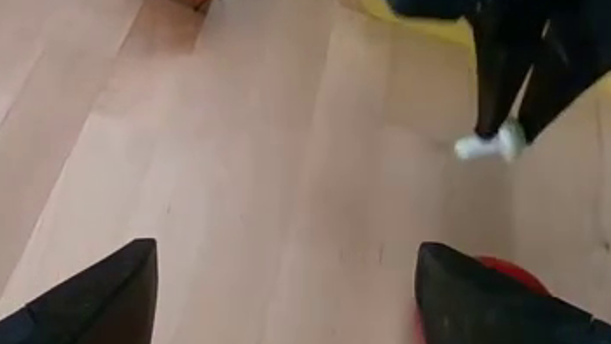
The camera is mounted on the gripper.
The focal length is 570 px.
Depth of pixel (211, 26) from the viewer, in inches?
15.7 in

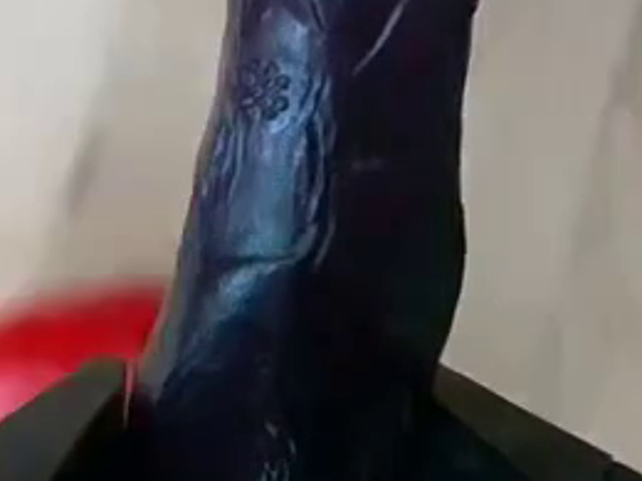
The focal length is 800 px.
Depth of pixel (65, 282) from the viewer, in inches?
8.4 in

